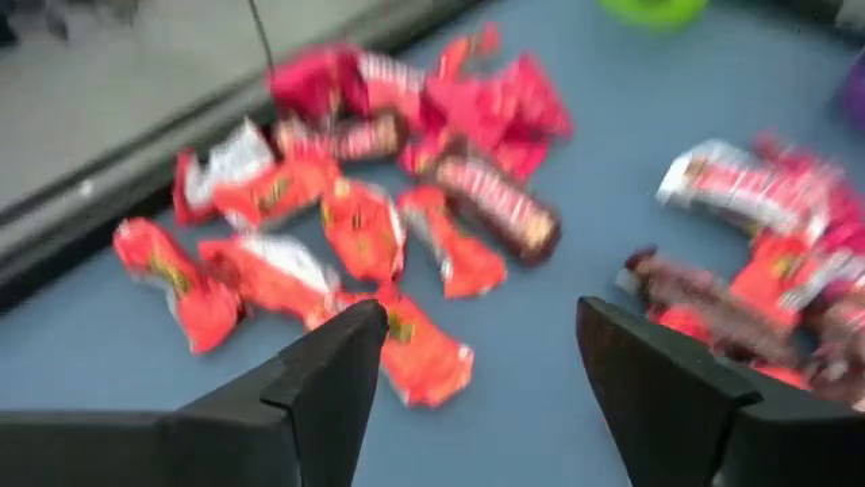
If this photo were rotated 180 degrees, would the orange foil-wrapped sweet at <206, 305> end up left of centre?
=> no
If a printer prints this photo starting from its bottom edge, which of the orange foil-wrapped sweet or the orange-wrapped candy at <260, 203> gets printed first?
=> the orange foil-wrapped sweet
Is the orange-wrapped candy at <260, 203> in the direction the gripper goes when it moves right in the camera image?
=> no
